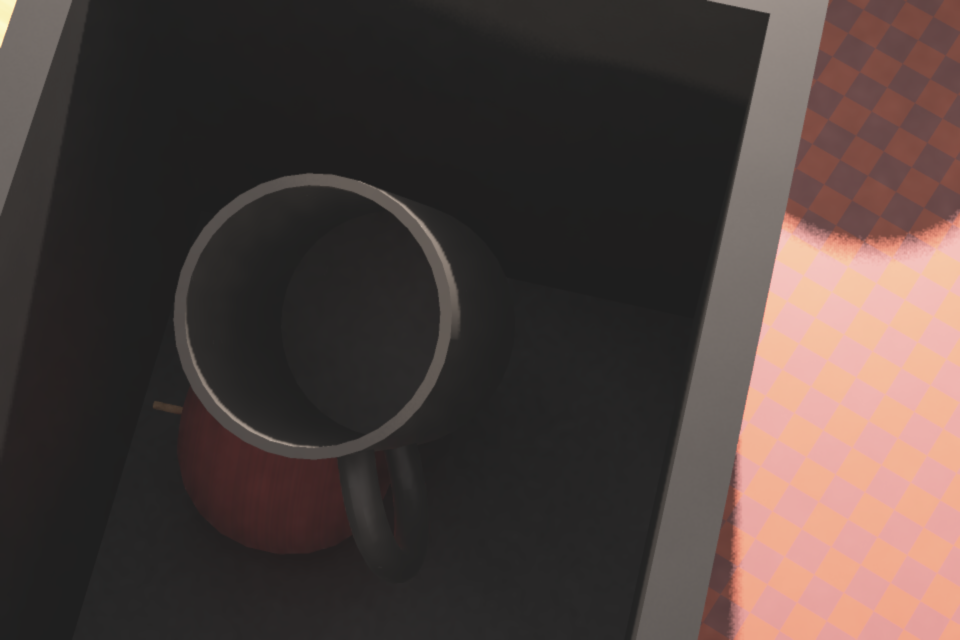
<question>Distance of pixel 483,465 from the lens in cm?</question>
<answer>78.5 centimetres.</answer>
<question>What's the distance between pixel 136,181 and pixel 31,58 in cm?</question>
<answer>12.1 centimetres.</answer>
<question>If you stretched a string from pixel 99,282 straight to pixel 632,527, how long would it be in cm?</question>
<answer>19.7 centimetres.</answer>
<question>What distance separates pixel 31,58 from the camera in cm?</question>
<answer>59.5 centimetres.</answer>
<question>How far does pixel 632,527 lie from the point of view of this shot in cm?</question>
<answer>77.8 centimetres.</answer>
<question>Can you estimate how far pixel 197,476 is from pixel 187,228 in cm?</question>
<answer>10.9 centimetres.</answer>
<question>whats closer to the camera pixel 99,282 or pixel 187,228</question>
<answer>Pixel 99,282.</answer>
